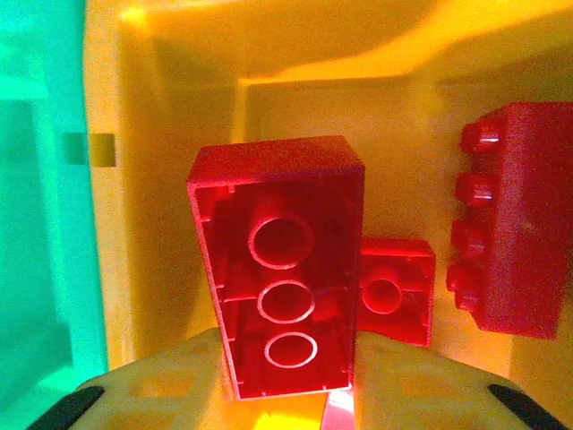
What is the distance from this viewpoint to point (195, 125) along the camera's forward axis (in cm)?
10.2

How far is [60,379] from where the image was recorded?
0.182m

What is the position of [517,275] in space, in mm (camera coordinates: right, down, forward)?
(62, 15, 95)

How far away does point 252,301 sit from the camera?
82 mm

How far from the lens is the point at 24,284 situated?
0.576 ft

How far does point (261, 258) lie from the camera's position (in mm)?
70

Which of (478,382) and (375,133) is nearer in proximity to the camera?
(478,382)

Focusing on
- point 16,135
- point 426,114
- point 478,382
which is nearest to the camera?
point 478,382

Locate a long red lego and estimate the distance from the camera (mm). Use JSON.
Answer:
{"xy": [282, 270], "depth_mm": 75}

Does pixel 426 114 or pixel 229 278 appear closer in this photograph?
pixel 229 278

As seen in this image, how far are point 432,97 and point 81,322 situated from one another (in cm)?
12.5

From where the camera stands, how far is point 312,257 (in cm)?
7.6

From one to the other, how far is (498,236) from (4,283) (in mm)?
208

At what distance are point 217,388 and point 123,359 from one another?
3.0 centimetres

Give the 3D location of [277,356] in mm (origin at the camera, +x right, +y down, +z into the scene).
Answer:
(-3, 33, 84)

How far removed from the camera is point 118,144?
0.242 ft

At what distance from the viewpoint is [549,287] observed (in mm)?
93

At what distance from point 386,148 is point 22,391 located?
20.9 centimetres
